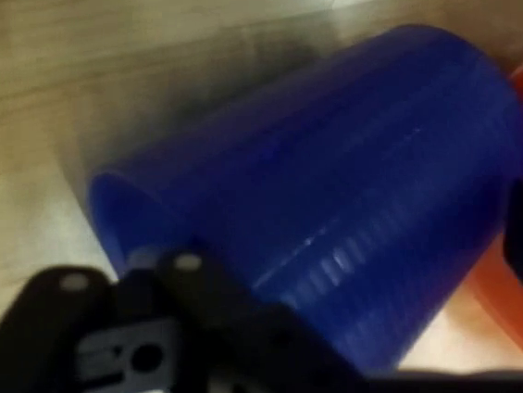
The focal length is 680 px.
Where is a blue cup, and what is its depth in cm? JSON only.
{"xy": [335, 183], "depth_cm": 14.5}
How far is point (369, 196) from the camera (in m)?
0.147
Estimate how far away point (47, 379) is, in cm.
9.1
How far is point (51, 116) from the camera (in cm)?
17.6
